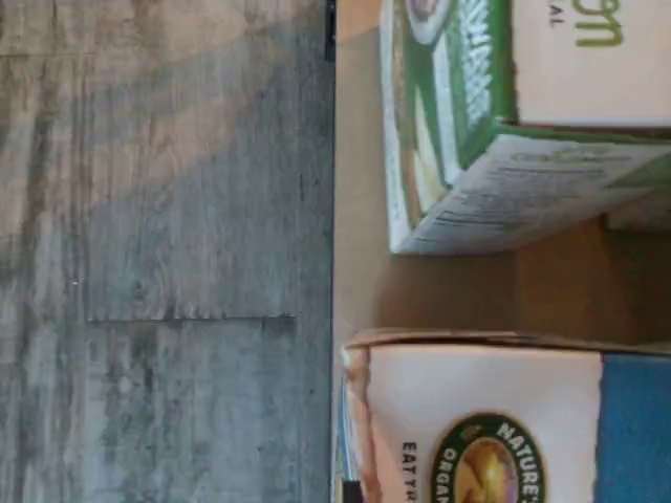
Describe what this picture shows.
Packaged food boxes sit on a brown shelf on the right, seen from above, with a grey wood-look floor on the left.
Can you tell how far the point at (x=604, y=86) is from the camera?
The point at (x=604, y=86) lies at roughly 12.6 centimeters from the camera.
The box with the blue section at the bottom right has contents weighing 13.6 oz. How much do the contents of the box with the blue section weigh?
Its contents weigh 13.6 oz.
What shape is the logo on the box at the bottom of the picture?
The logo is oval.
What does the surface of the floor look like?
It has a streaky, weathered wood-grain look.
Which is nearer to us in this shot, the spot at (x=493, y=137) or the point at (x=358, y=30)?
Of the spot at (x=493, y=137) and the point at (x=358, y=30), the shallower in depth is the spot at (x=493, y=137).
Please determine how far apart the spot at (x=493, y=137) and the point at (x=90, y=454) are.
Measured in 3D, the distance from the spot at (x=493, y=137) to the point at (x=90, y=454) is 35.0 centimeters.
